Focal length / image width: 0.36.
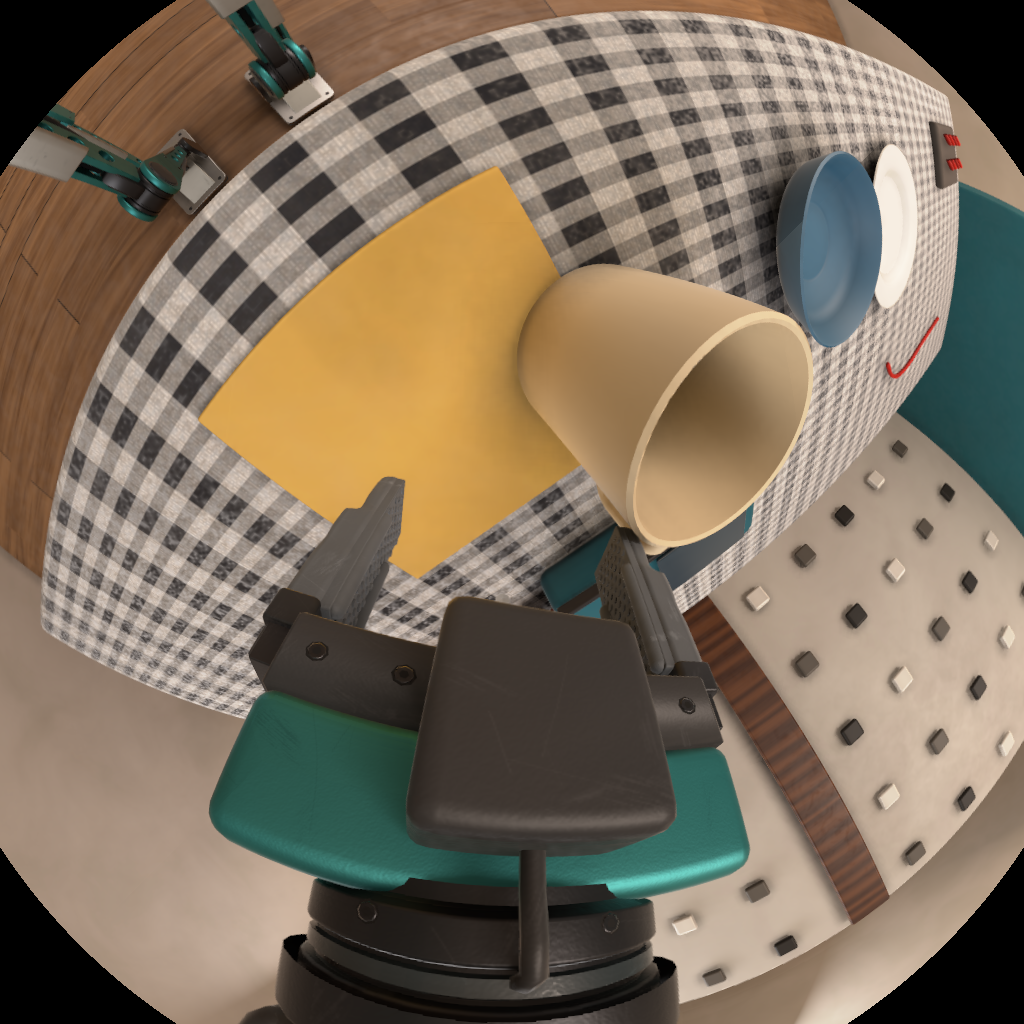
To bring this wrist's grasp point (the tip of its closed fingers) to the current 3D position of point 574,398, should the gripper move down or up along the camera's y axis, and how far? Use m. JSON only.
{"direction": "up", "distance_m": 0.051}

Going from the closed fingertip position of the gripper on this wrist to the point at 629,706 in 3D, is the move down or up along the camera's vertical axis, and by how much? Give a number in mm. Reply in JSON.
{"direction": "down", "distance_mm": 18}

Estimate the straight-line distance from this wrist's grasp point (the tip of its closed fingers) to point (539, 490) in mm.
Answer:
102

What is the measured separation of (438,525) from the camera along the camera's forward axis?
0.24 m

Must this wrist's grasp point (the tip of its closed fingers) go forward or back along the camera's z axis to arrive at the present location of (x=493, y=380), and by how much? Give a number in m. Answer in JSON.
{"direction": "forward", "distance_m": 0.031}

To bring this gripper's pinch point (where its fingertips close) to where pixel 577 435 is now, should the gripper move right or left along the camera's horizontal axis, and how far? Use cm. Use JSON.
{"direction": "right", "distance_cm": 2.8}

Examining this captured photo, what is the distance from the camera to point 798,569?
83.9 cm

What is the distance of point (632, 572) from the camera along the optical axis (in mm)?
128

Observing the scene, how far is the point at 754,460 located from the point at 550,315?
12.6 cm

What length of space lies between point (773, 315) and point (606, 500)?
15.1 centimetres

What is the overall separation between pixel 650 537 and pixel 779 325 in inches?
3.93

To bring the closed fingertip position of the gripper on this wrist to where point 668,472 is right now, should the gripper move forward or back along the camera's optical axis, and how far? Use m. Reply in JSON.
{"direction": "forward", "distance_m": 0.033}

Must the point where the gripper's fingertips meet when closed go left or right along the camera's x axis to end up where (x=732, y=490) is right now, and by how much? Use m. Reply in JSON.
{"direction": "right", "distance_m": 0.117}

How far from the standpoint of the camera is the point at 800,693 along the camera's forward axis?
671 millimetres

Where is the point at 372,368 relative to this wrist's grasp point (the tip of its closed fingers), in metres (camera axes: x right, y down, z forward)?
(-0.065, -0.077, 0.003)

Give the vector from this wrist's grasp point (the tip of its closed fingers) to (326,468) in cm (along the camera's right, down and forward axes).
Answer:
(-10.0, -3.2, 2.8)

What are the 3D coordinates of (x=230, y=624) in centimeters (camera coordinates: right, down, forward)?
(-23.5, 9.4, 23.5)

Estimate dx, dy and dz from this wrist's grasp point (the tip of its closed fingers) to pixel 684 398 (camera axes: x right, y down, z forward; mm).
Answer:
(108, -77, 43)

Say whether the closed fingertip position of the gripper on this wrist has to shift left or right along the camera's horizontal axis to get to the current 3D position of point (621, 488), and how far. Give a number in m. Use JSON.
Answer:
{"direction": "right", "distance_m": 0.039}

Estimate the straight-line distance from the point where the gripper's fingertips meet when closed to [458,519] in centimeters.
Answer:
9.4
